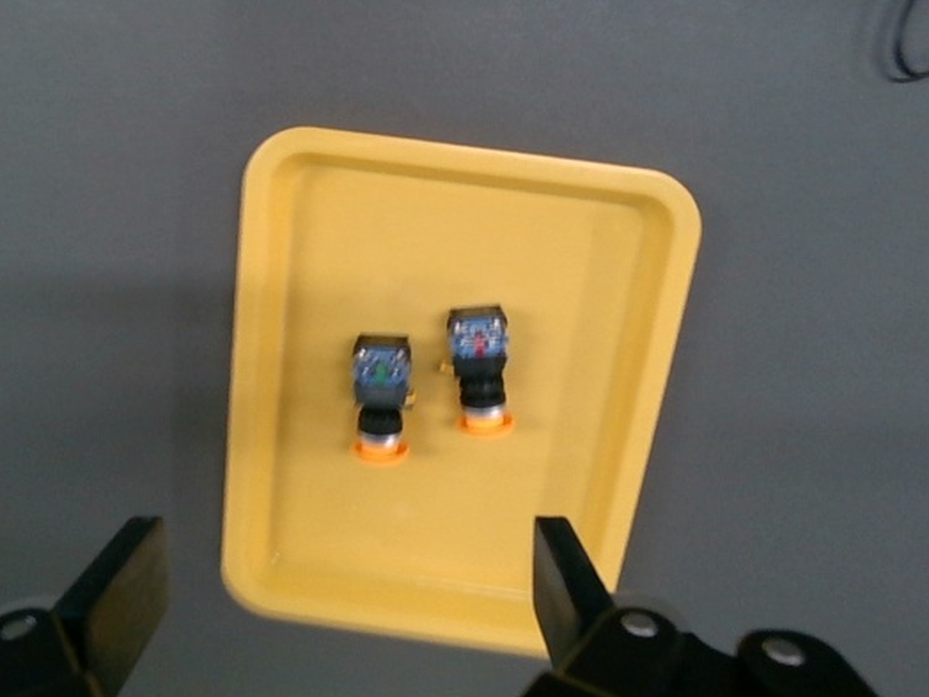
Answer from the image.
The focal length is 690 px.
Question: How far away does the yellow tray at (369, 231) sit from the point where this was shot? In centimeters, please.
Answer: 43.0

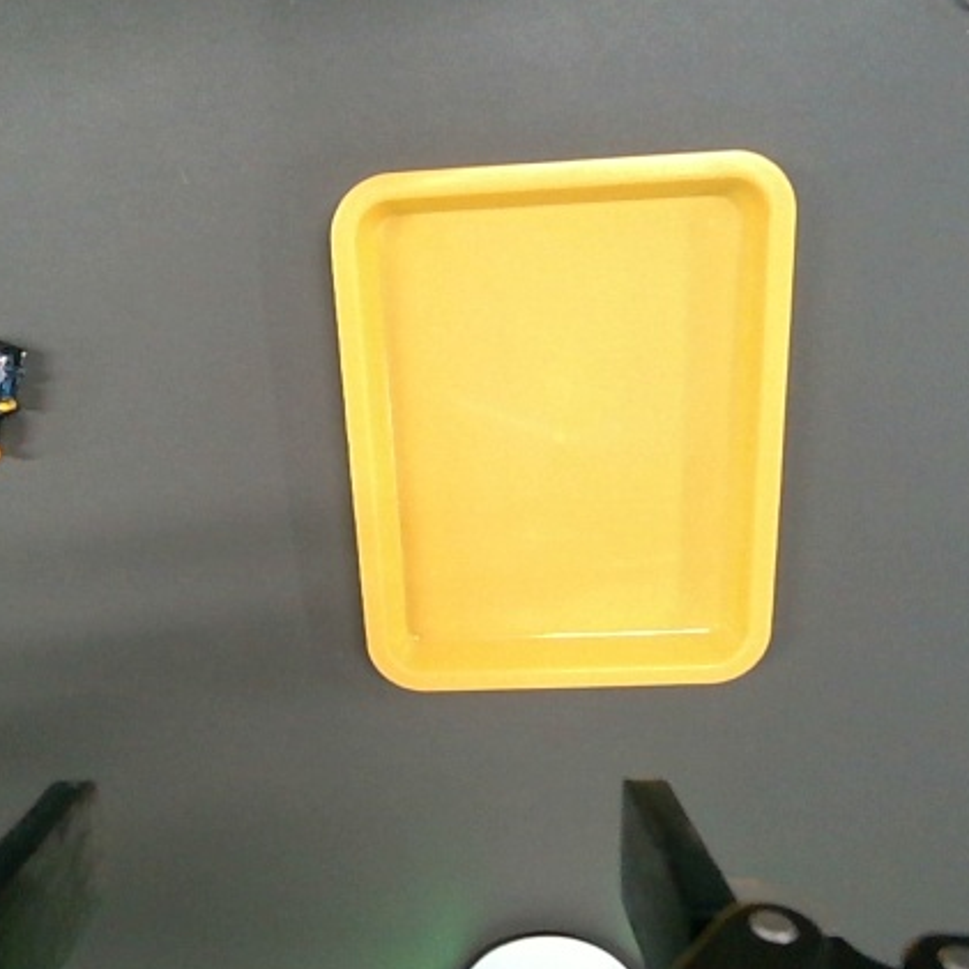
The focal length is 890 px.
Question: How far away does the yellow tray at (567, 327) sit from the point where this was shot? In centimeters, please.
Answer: 55.3

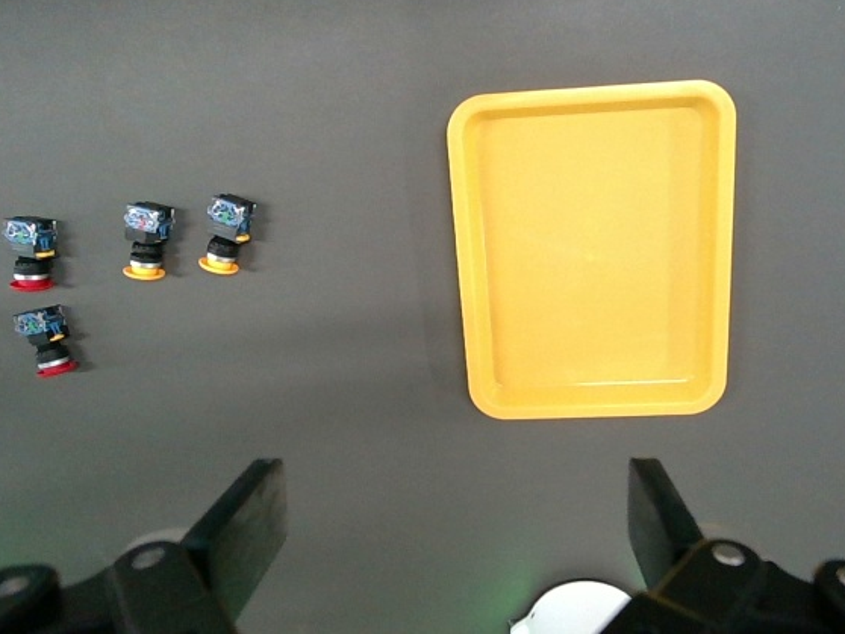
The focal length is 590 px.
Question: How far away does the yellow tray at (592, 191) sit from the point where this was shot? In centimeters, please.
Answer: 58.3

